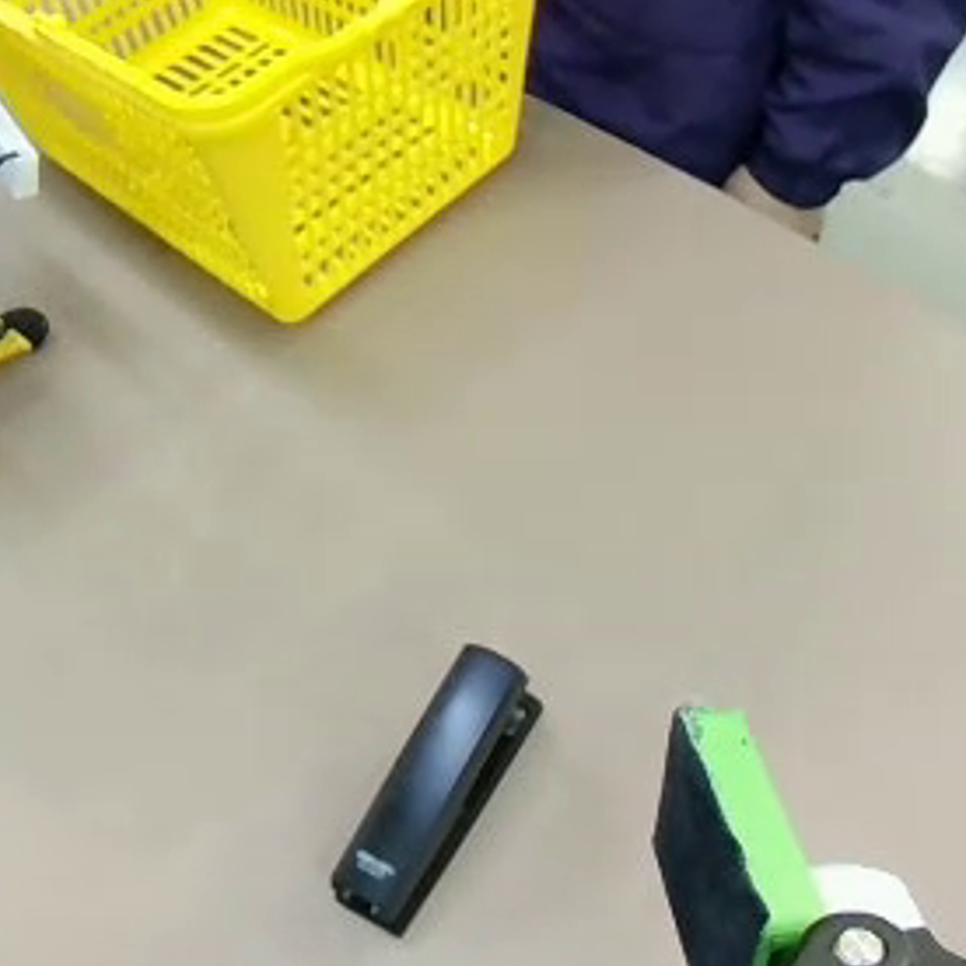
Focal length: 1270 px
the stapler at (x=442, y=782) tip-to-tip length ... 11.8cm
